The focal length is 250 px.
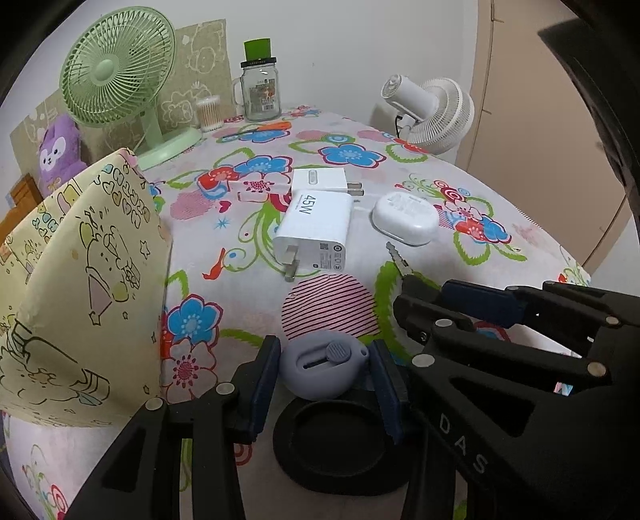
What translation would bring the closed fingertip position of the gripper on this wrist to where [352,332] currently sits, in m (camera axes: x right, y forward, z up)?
(0.017, 0.004, 0.005)

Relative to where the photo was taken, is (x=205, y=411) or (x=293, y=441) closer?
(x=205, y=411)

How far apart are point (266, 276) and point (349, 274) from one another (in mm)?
55

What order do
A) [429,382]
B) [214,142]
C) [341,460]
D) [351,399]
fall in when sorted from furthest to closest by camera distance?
[214,142] → [351,399] → [341,460] → [429,382]

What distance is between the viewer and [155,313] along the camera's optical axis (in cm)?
12.7

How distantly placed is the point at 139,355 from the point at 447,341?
137 mm

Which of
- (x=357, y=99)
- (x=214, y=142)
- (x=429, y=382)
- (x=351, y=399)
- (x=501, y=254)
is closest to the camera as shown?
(x=429, y=382)

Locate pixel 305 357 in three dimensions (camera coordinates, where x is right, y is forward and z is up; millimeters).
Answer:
(-8, 114, -37)

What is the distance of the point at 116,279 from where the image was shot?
0.089m

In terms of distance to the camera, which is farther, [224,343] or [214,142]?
[214,142]

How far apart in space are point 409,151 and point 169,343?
1.172ft

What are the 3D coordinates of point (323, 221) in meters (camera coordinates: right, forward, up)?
(0.000, 0.155, 0.037)

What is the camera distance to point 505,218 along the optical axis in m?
0.207

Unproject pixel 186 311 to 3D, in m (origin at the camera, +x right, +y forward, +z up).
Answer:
(-0.090, 0.144, -0.021)

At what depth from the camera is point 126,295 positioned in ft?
0.316

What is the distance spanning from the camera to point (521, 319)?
0.089 metres

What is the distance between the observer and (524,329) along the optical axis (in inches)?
4.98

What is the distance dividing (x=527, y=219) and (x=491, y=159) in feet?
3.283

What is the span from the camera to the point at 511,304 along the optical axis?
93 millimetres

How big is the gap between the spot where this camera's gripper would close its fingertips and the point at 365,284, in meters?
0.049

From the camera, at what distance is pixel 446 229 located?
19.0cm

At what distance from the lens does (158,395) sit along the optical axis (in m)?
0.099

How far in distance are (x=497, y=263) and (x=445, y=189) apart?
11.2 centimetres

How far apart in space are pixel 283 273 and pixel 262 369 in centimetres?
8.3

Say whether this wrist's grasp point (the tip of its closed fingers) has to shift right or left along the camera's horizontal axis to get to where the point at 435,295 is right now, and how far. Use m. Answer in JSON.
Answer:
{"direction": "right", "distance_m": 0.069}

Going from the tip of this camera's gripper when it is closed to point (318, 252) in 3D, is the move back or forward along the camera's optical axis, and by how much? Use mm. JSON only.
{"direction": "forward", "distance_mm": 22}

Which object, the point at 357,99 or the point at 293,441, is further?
the point at 357,99
